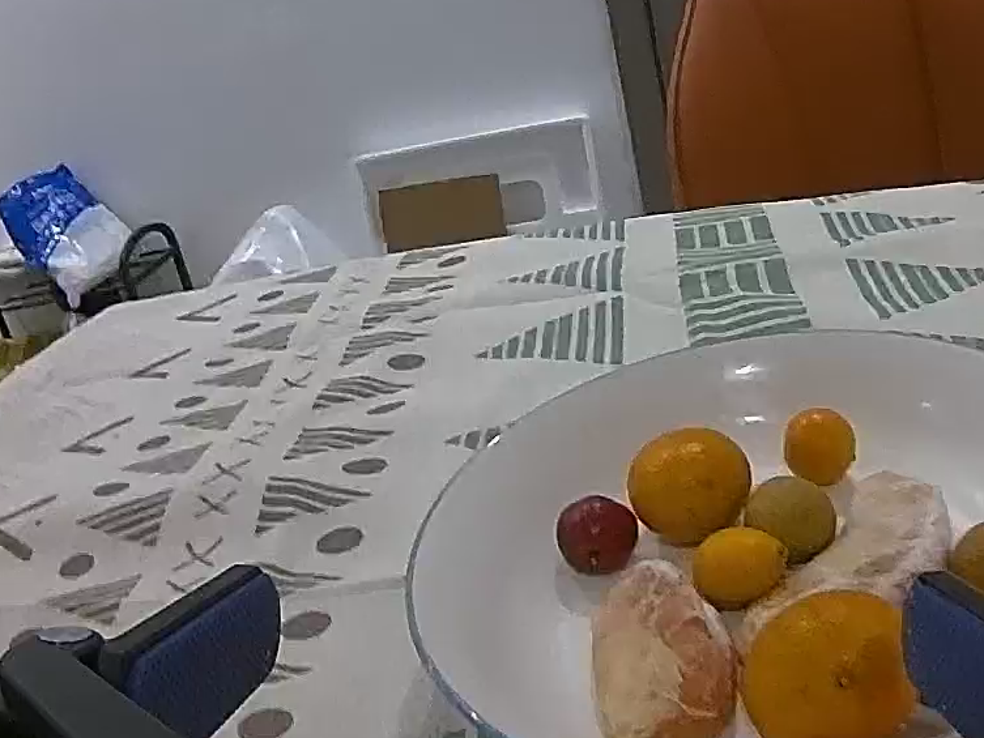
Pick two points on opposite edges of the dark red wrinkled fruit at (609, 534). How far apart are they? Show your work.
Physical size ≈ 2.6 cm
Opposite edges: (556, 534), (638, 534)
Apparent size = 638 − 556 = 82 px
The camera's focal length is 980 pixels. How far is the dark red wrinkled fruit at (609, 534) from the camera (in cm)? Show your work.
Distance = focal length × physical size ÷ apparent size = 980 × 2.6 ÷ 82 = 31.1 cm
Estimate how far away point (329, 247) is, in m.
1.845
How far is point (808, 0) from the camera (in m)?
0.788
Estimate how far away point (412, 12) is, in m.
1.750
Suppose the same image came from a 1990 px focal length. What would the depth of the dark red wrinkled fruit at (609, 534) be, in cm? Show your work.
Distance = focal length × physical size ÷ apparent size = 1990 × 2.6 ÷ 82 = 63.1 cm
